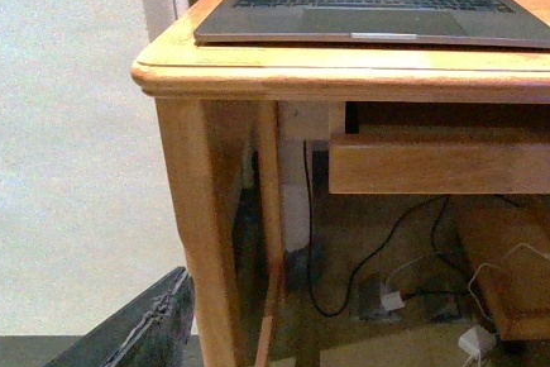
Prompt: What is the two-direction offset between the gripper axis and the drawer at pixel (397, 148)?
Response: 29 mm to the right, 101 mm down.

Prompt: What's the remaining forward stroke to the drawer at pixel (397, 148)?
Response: About 272 mm.

